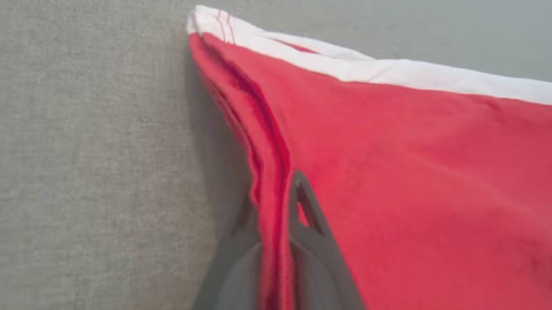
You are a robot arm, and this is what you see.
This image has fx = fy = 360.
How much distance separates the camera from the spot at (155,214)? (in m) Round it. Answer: approximately 0.13 meters
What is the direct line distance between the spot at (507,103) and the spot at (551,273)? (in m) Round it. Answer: approximately 0.11 meters
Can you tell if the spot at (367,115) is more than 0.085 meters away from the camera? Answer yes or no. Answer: yes
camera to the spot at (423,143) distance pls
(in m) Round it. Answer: approximately 0.17 meters
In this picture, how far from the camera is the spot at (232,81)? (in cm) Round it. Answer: approximately 16 centimeters
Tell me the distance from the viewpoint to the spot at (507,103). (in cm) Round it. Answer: approximately 22 centimeters
